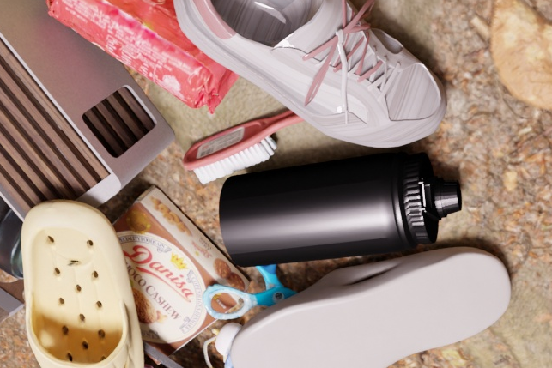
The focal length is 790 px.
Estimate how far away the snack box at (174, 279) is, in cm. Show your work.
Opposite edges: (114, 221), (214, 323)
Physical size across the view ≈ 14.9 cm
Size in pixels = sqrt((214 - 114)^2 + (323 - 221)^2) = 143 px
Depth = focal length * physical size / size in pixels = 790 * 14.9 / 143 = 82.3 cm
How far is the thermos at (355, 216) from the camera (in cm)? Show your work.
Opposite edges: (219, 224), (461, 193)
Physical size across the view ≈ 21.4 cm
Size in pixels = sqrt((461 - 219)^2 + (224 - 193)^2) = 244 px
Depth = focal length * physical size / size in pixels = 790 * 21.4 / 244 = 69.3 cm
